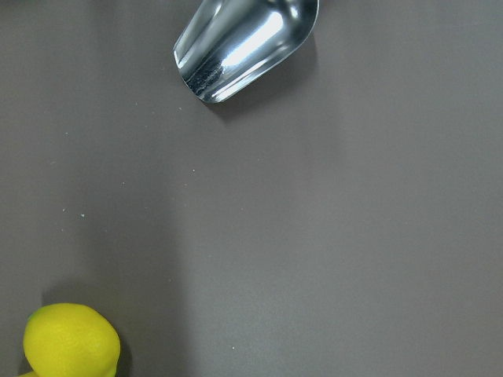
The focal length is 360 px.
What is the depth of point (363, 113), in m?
0.36
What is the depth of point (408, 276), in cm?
35.6
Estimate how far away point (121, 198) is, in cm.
35.6
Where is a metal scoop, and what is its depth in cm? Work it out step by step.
Location: (243, 47)
Edges: (173, 51), (294, 51)
Size in pixels = 294 - 173 = 121 px
Real size ≈ 11.3 cm
Depth = focal length × real size / size in pixels = 360 × 11.3 / 121 = 33.6 cm
